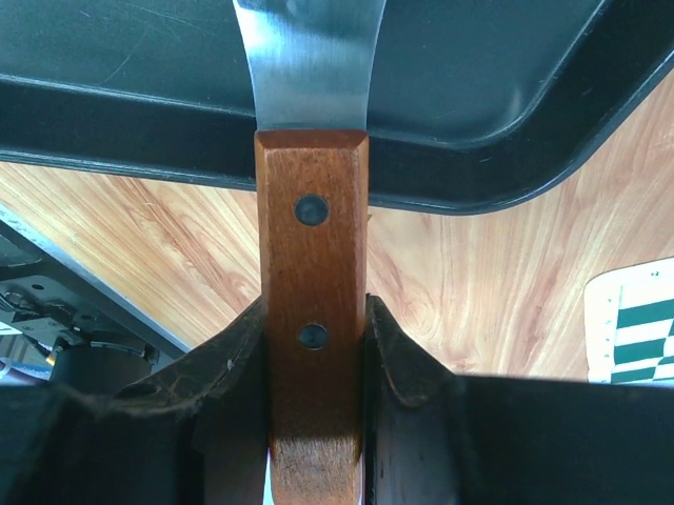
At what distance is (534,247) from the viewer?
247 millimetres

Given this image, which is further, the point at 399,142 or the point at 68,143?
the point at 399,142

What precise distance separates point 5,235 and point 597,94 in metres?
0.27

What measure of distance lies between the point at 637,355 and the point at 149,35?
0.43 metres

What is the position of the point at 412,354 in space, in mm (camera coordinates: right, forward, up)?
(14, 87, -20)

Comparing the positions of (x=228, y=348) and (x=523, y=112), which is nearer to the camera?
(x=228, y=348)

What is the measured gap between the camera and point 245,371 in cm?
8.3

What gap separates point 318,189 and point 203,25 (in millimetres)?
81

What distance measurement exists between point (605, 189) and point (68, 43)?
223 millimetres

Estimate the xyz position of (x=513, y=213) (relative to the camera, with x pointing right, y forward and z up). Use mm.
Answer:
(87, 222, 19)

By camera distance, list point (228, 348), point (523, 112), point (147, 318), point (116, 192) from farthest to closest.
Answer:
point (147, 318) > point (116, 192) > point (523, 112) > point (228, 348)

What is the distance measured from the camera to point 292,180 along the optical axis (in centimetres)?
9.4

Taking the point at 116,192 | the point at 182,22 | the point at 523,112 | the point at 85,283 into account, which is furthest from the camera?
the point at 85,283

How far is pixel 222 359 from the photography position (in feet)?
0.28

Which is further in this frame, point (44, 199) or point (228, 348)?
point (44, 199)

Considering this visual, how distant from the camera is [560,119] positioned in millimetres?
158

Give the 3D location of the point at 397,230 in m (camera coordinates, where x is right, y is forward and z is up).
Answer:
(0.031, 0.231, 0.011)

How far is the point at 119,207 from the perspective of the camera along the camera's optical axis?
0.21 metres

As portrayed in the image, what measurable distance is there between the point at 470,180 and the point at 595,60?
5.6cm

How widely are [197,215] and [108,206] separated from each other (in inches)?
1.57

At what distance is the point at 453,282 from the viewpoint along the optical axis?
0.28 m

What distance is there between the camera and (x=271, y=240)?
0.322 ft

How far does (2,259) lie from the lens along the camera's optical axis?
0.24 m
